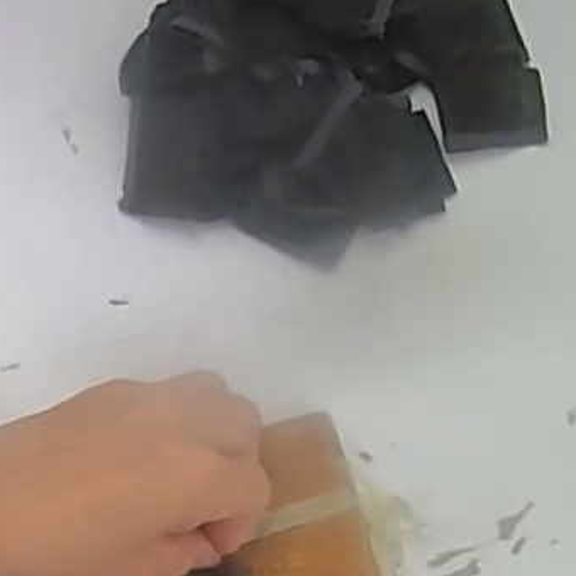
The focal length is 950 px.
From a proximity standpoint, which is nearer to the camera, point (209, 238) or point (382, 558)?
point (382, 558)

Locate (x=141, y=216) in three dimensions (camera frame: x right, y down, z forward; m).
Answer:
(-0.066, -0.032, 0.420)

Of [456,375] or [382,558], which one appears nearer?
[382,558]

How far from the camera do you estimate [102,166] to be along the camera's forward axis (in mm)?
431

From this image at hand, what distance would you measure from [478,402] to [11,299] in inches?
8.18

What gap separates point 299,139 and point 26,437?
0.186 metres

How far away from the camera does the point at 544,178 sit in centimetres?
46.0

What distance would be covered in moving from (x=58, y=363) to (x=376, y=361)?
0.451ft

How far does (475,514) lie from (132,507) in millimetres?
165

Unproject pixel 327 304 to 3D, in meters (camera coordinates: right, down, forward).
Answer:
(0.017, 0.007, 0.421)

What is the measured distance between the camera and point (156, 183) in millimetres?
420

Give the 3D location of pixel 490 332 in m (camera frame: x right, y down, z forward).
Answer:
(0.089, 0.020, 0.431)

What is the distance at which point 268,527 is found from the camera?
1.218ft

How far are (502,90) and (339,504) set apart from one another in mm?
213

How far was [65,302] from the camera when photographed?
0.407m

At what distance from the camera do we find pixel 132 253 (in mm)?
417

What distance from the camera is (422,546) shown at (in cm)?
38.7

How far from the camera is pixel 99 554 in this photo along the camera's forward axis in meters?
0.292

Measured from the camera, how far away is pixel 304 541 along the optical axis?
371 millimetres

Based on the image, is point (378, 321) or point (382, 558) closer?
point (382, 558)

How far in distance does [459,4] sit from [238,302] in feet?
0.588
